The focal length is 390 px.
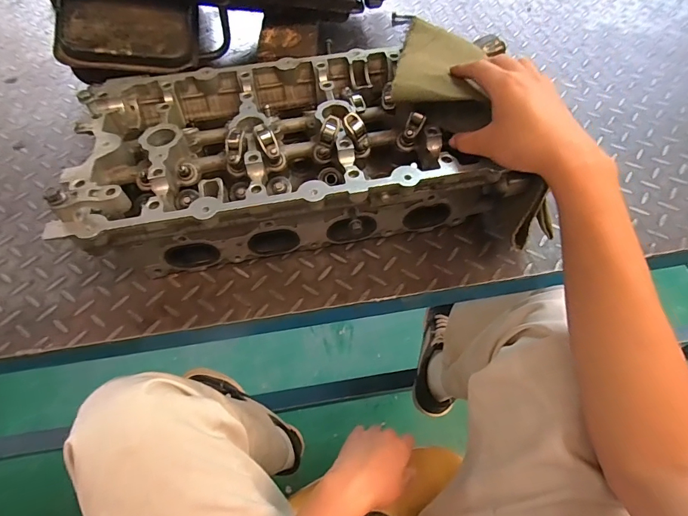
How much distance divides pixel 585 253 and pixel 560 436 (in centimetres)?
15.6

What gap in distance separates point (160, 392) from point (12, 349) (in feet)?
0.59

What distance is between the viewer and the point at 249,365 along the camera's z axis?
3.603ft

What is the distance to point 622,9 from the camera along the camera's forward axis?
78.0 cm

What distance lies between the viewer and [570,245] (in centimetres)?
30.1

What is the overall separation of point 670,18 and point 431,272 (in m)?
0.78

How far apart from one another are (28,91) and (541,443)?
885 mm

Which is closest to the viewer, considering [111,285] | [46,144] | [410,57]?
[410,57]

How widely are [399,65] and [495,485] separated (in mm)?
429

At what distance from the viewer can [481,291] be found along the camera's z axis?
0.46m

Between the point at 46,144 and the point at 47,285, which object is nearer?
the point at 47,285

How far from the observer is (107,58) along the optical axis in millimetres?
583

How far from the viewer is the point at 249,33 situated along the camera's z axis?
0.73 metres

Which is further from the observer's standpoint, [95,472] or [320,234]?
[320,234]

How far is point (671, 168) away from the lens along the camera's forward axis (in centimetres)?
53.6

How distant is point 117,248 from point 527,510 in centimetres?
47.1

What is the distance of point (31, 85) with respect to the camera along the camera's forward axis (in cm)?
66.2

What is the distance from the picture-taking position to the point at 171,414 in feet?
1.18

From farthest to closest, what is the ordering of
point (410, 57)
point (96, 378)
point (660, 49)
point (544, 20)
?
point (96, 378), point (544, 20), point (660, 49), point (410, 57)

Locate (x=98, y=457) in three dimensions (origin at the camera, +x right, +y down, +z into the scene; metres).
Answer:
(-0.209, 0.171, 0.331)

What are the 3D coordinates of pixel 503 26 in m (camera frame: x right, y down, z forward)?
(0.311, -0.450, 0.753)

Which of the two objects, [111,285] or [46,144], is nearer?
[111,285]

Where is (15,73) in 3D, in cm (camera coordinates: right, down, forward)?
(-57.8, -32.6, 68.2)
